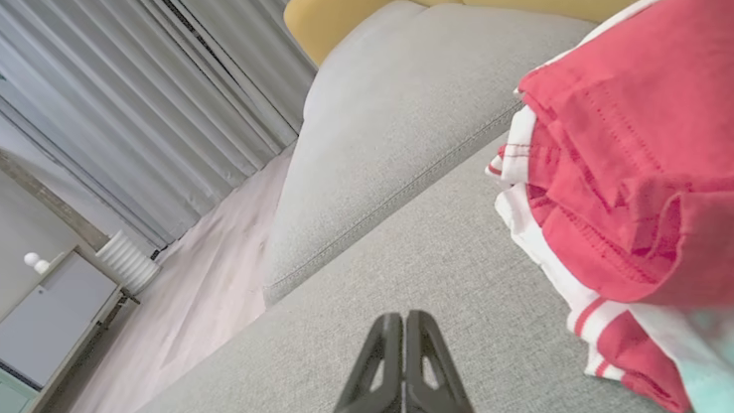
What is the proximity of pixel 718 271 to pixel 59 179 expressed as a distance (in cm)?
424.4

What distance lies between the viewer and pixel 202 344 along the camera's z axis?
1.72 meters

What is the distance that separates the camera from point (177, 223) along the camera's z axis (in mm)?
3978

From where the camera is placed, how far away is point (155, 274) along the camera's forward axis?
339.7cm

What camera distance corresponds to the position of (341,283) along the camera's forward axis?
370mm

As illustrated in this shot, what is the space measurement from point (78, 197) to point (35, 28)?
1.12 meters

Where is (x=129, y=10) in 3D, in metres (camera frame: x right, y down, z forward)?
(-1.529, -1.250, 3.485)

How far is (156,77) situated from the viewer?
3.63 metres

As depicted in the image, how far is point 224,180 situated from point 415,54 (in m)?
3.14

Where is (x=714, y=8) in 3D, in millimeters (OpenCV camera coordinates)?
(126, -72, 180)

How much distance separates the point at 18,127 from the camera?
3700 mm

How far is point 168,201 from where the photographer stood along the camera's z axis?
3.92 m

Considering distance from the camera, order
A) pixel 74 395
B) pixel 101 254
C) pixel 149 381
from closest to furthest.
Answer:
pixel 149 381 < pixel 74 395 < pixel 101 254

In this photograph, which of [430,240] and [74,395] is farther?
[74,395]

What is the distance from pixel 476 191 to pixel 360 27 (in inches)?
90.60

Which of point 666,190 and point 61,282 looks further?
point 61,282

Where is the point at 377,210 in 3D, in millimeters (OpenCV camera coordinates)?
(13, 6, 599)

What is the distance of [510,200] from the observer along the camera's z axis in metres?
0.27

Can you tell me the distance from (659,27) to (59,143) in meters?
4.28

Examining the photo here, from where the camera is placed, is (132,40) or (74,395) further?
(132,40)

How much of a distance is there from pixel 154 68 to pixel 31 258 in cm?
150.4

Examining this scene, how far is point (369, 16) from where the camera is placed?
8.803 feet

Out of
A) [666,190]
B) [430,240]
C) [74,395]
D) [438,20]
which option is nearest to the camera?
[666,190]
